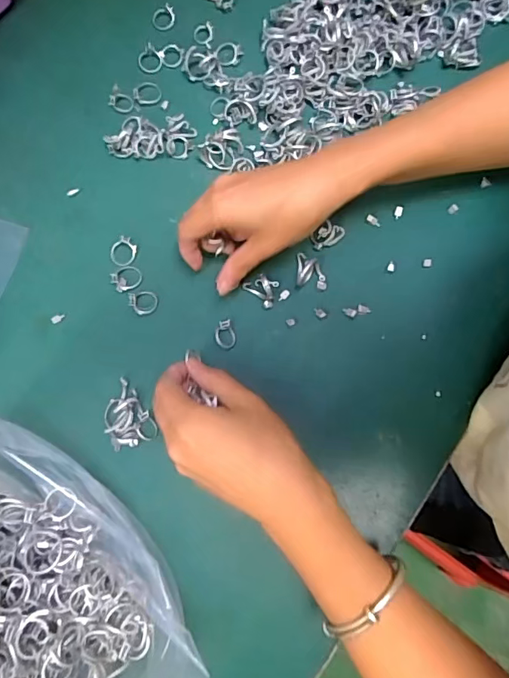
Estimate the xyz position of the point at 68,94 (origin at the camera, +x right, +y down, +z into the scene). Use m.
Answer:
(-0.176, -0.233, 0.423)

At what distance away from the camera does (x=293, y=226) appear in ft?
1.012

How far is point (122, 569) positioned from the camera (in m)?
0.310

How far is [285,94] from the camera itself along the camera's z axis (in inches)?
15.44

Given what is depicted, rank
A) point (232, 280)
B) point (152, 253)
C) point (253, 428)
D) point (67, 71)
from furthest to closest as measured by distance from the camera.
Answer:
point (67, 71) → point (152, 253) → point (232, 280) → point (253, 428)

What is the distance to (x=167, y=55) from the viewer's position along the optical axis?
16.63 inches

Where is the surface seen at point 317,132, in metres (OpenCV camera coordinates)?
(0.055, -0.181, 0.400)

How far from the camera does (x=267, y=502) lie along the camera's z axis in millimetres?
280

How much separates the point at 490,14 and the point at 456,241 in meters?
0.225

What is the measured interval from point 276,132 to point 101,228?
173mm

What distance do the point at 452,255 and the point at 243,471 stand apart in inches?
9.65

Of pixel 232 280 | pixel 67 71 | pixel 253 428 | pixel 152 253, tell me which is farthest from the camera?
pixel 67 71

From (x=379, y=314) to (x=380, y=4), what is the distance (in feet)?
0.961

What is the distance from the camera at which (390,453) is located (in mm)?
358

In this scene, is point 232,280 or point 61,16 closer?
point 232,280

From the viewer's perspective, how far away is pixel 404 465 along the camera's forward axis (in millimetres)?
357

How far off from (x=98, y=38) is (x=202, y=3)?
107mm

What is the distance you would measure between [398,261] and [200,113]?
8.68 inches

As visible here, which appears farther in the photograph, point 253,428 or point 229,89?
point 229,89

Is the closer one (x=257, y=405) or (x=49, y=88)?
(x=257, y=405)

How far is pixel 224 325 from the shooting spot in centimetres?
37.0

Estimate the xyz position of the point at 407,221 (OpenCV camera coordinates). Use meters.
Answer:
(0.126, -0.099, 0.387)

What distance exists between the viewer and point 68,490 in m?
0.309
